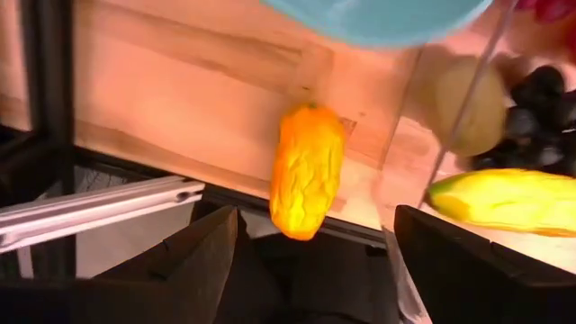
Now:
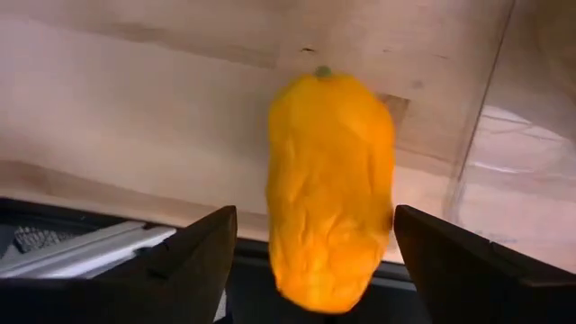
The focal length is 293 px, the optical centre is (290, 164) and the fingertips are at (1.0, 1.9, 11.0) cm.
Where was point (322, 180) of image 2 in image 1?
[305, 159]
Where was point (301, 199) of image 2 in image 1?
[295, 167]
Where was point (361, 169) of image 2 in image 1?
[325, 155]
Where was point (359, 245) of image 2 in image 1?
[319, 196]
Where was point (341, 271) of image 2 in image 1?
[308, 210]
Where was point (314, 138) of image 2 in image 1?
[304, 138]
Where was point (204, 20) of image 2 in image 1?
[251, 64]
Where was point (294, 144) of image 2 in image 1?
[294, 139]
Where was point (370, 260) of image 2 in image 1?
[324, 205]
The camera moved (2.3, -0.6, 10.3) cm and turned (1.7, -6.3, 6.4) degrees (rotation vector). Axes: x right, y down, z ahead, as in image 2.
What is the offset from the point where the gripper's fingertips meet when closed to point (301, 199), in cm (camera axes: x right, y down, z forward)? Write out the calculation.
In image 1: (295, 167)
Lens distortion: small
Corrected for the turn = (295, 167) rotated by (-1.7, 6.3, -6.4) degrees = (328, 173)
Disparity in x = 328 - 301 = 27 px
Pixels from centre = 328 - 290 = 38 px
Depth = (focal length · move right - pixels from centre · move ahead) / disparity = (293 · 2.3 - 38 · 10.3) / 27 = (673.9 - 391.4) / 27 = 282.5 / 27 = 10.5 cm
Right of the camera = (x - centre x) · depth / focal length = (301 - 290) · 10.5 / 293 = 0.4 cm
Down from the camera = (y - centre y) · depth / focal length = (199 - 164) · 10.5 / 293 = 1.3 cm
From the fingertips = (right, down, depth) - fingertips = (0.4, 1.3, 10.5) - (1.0, 1.9, 11.0) = (-0.6, -0.6, -0.5) cm
Between the fingers? yes
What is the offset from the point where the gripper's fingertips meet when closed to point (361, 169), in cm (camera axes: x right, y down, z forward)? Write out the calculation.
In image 1: (325, 155)
Lens distortion: small
Corrected for the turn = (325, 155) rotated by (-1.7, 6.3, -6.4) degrees = (357, 158)
Disparity in y = 158 - 169 = -11 px
Pixels from centre = 158 - 164 = -6 px
Depth = (focal length · move down - pixels from centre · move ahead) / disparity = (293 · (-0.6) - (-6) · 10.3) / (-11) = (-175.8 - (-61.8)) / (-11) = -114 / (-11) = 10.4 cm
Right of the camera = (x - centre x) · depth / focal length = (361 - 290) · 10.4 / 293 = 2.5 cm
Down from the camera = (y - centre y) · depth / focal length = (169 - 164) · 10.4 / 293 = 0.2 cm
From the fingertips = (right, down, depth) - fingertips = (2.5, 0.2, 10.4) - (1.0, 1.9, 11.0) = (1.5, -1.7, -0.6) cm
Between the fingers? no
